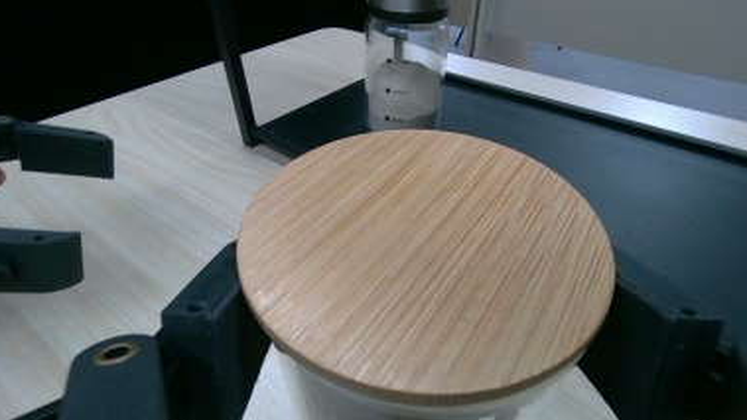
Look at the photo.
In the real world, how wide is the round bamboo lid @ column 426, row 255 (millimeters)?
~58 mm
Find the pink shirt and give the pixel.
I'd need a view that shows the pink shirt, and this one doesn't.
